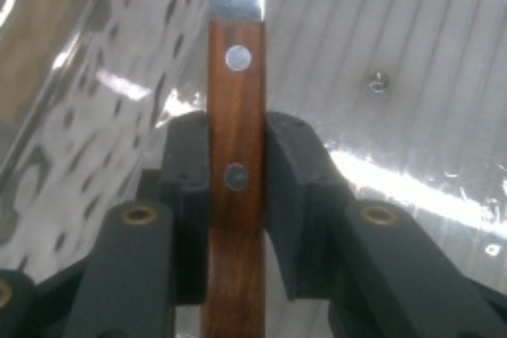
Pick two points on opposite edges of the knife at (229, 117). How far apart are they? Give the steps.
Actual size: about 1.1 cm
Edge pixels: (209, 117), (264, 118)
Size in the image = sqrt((264 - 209)^2 + (118 - 117)^2) = 55 px
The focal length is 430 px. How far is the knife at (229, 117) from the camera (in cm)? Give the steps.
Depth = focal length * actual size / size in the image = 430 * 1.1 / 55 = 8.6 cm
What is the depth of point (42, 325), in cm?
5.8
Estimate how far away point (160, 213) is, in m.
0.066
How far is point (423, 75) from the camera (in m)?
0.162
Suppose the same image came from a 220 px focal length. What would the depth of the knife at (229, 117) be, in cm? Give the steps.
Depth = focal length * actual size / size in the image = 220 * 1.1 / 55 = 4.4 cm
